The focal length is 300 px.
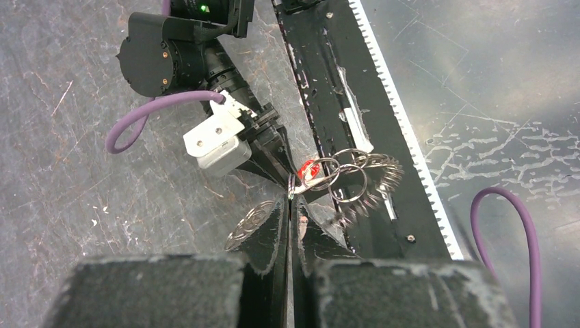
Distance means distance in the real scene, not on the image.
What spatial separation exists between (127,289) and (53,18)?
2.388 ft

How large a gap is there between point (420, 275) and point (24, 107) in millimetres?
684

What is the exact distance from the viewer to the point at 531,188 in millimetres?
365

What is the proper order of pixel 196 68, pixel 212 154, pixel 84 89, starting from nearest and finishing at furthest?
pixel 212 154 → pixel 196 68 → pixel 84 89

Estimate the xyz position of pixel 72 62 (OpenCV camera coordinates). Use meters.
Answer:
(-0.392, -0.181, 0.514)

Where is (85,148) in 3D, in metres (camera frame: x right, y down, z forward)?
(-0.335, -0.026, 0.470)

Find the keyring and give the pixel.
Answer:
[392, 167]

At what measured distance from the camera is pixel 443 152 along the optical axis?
1.280ft

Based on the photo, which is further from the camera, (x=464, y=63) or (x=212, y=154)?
(x=464, y=63)

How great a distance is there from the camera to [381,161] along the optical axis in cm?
39.8

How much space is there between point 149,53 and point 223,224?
24.3cm

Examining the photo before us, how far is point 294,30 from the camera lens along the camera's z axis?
18.38 inches

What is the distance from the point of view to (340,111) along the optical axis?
42.6 cm

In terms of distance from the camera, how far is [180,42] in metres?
0.26

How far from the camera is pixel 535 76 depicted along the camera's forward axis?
0.40 meters

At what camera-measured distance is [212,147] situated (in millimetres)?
240

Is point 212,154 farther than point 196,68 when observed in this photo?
No

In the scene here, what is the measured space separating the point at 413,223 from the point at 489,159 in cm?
13.1
